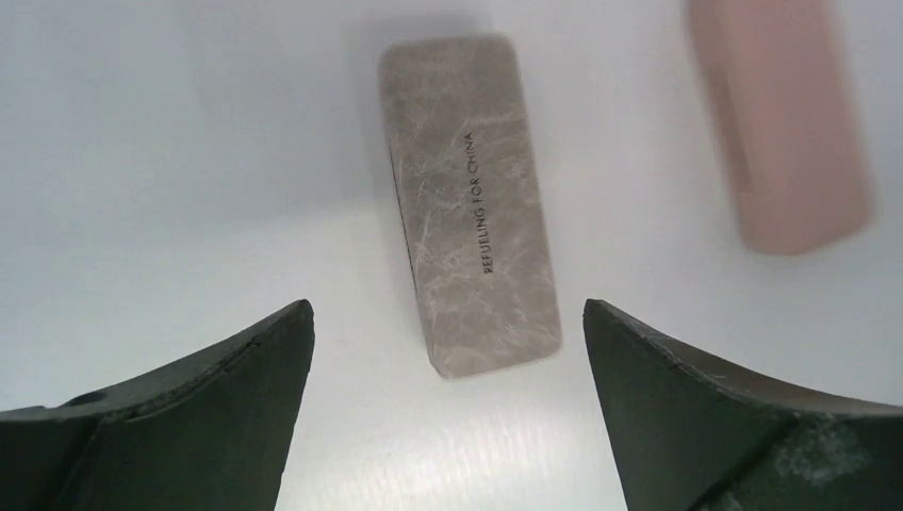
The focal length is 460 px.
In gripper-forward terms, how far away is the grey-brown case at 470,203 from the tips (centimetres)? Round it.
7
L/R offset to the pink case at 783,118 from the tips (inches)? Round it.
7 right
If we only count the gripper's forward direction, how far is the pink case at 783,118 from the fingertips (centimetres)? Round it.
14
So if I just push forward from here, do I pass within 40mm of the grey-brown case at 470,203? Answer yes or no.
yes
